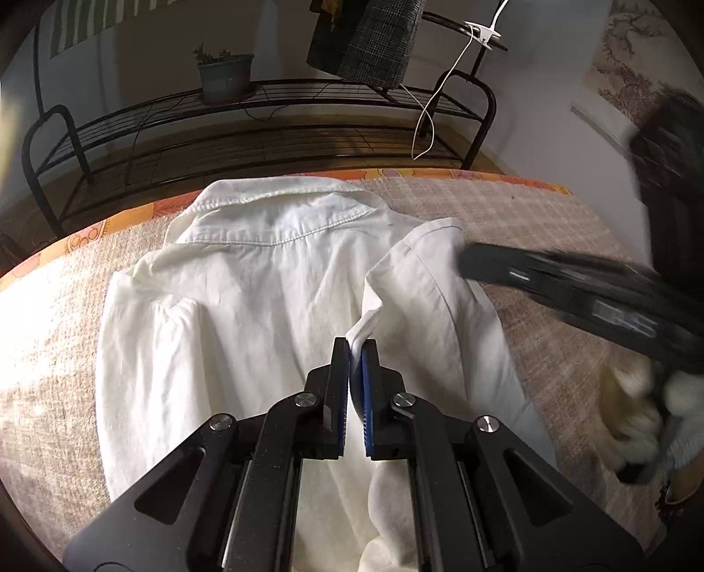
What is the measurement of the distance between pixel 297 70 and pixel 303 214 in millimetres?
1028

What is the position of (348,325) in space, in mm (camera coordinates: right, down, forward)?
(-3, 25, 150)

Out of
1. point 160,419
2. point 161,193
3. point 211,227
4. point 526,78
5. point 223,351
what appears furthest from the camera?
point 526,78

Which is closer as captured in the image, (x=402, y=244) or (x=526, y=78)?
(x=402, y=244)

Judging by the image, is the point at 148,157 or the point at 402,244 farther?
the point at 148,157

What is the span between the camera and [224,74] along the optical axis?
45.7 centimetres

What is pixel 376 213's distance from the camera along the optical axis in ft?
0.628

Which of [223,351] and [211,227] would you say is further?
[211,227]

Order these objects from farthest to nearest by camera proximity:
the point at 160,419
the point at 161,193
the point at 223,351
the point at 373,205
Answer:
the point at 161,193 > the point at 373,205 > the point at 223,351 > the point at 160,419

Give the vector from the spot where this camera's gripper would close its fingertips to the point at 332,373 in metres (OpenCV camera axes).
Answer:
(-0.007, -0.001, -0.037)

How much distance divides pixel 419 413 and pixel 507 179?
0.378 m

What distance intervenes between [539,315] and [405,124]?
1.187 m

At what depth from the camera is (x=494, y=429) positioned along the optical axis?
62 mm

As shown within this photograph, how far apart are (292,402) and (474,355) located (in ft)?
0.376

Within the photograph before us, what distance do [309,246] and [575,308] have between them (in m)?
0.152

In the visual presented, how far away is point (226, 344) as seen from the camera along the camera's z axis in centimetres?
12.8

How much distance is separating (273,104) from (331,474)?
0.743 metres

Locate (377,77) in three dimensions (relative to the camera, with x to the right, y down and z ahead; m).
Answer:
(0.052, -0.427, 0.452)

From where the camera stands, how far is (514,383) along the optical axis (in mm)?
139

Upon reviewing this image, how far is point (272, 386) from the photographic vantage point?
12.3cm

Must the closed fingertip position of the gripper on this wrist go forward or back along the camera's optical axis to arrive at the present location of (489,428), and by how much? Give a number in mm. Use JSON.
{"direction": "back", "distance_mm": 67}

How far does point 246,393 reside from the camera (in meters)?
0.119

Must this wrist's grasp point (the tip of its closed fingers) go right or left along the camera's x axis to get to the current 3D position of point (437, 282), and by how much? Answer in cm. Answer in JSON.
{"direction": "right", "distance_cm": 4.9}

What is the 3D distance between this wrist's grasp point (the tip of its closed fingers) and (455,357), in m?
0.057

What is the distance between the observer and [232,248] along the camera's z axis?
160mm

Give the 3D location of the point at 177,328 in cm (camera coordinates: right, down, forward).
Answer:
(-9.4, 2.6, 12.2)

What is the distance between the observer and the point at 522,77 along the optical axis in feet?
2.553
